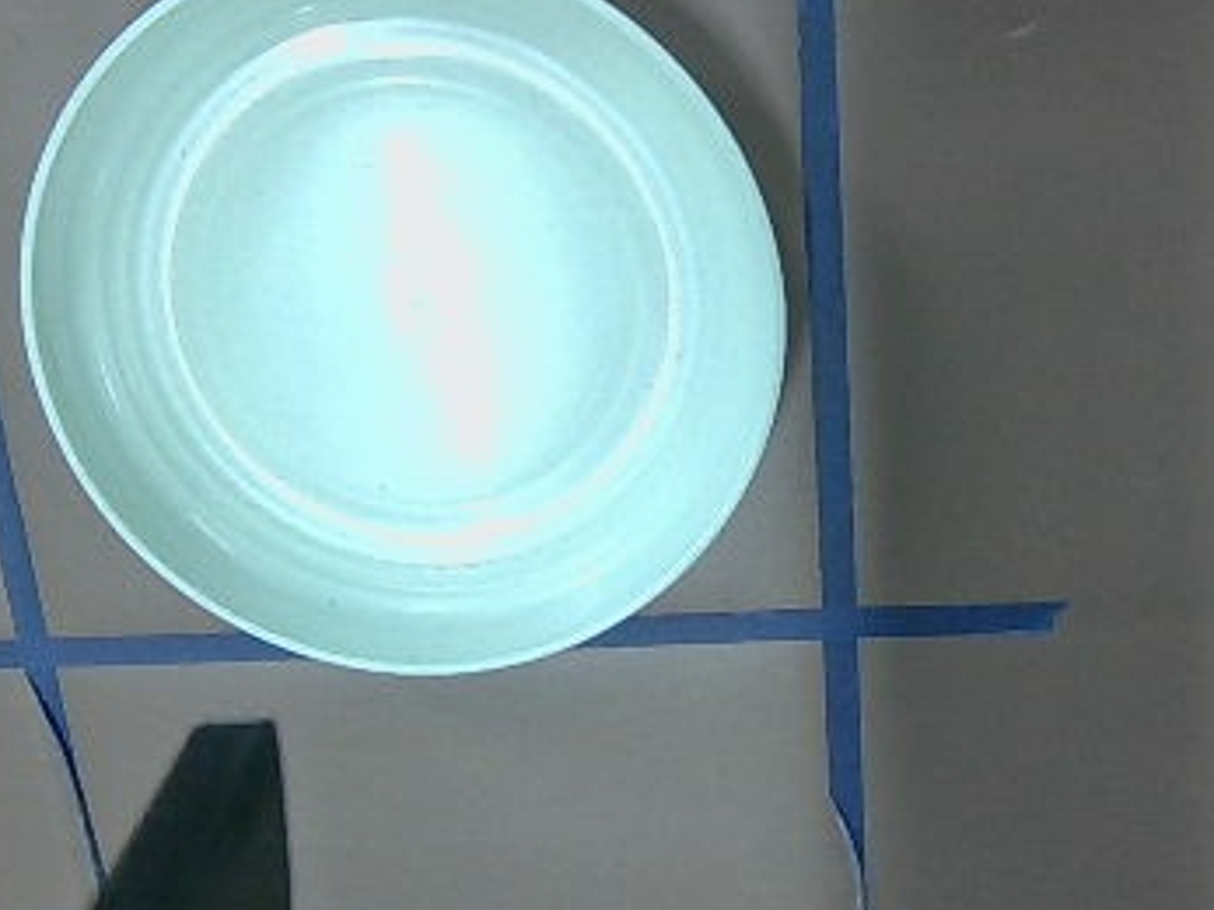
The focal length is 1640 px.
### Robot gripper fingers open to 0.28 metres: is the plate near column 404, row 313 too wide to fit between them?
no

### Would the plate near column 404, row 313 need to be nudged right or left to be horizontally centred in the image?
right

